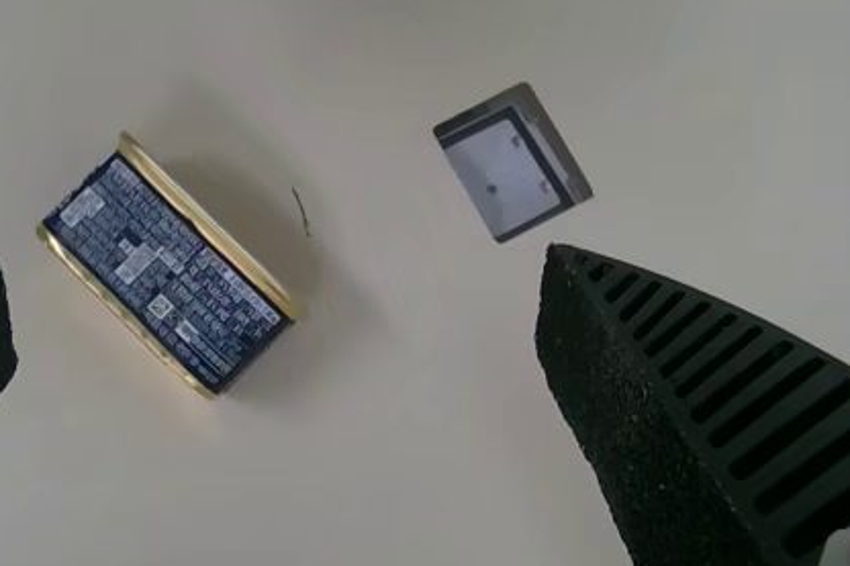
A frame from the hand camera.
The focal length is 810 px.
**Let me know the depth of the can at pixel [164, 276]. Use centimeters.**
~29.1 centimeters.

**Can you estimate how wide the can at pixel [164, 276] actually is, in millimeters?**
~49 millimeters.

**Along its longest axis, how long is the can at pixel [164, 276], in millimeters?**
~91 millimeters.

